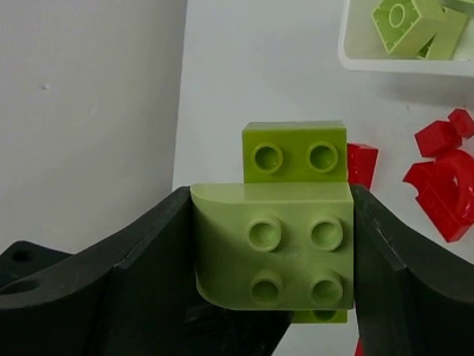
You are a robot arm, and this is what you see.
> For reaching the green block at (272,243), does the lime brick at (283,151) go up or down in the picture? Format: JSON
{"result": "down"}
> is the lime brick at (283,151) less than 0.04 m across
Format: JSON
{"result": true}
